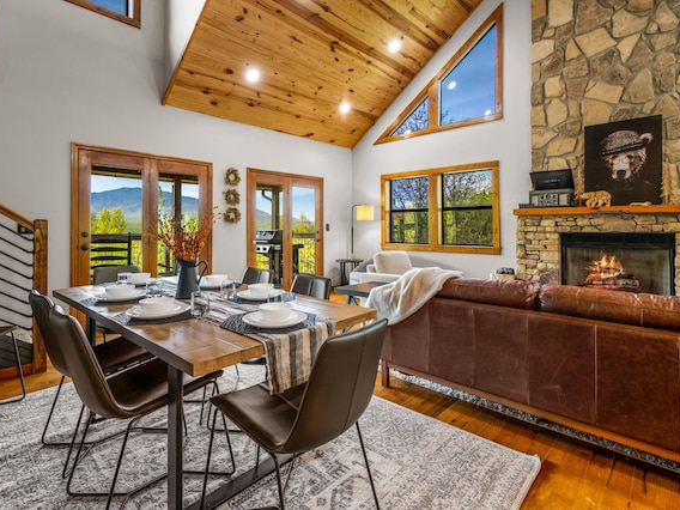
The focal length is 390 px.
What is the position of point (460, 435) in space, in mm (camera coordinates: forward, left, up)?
(2174, -673, -1009)

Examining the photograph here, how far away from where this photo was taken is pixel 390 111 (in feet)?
21.7

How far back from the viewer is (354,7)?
4.67 metres

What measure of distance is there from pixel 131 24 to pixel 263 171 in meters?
2.29

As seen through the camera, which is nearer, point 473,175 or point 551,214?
point 551,214

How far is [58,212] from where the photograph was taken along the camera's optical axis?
12.9 feet

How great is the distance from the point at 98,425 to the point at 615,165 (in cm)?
547

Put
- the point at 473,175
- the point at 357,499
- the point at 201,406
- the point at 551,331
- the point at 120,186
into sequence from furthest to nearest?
the point at 473,175, the point at 120,186, the point at 201,406, the point at 551,331, the point at 357,499

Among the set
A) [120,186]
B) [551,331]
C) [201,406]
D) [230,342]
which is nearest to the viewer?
[230,342]

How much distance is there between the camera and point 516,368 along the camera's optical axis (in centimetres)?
211

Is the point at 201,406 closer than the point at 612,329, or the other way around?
the point at 612,329

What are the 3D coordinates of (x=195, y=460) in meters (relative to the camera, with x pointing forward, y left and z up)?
(1.94, 0.72, -1.03)

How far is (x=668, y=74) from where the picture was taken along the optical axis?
167 inches

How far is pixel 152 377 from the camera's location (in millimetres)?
1791

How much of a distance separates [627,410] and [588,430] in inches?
8.8

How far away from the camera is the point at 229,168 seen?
208 inches

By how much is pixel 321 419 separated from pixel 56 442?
69.6 inches

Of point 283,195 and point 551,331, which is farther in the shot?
point 283,195

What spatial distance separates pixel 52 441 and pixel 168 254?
110 inches

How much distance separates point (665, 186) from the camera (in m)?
4.24

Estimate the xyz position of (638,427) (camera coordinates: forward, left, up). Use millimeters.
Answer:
(1778, -1363, -790)

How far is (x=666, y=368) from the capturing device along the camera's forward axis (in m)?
1.68

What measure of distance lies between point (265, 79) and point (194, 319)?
4108 millimetres
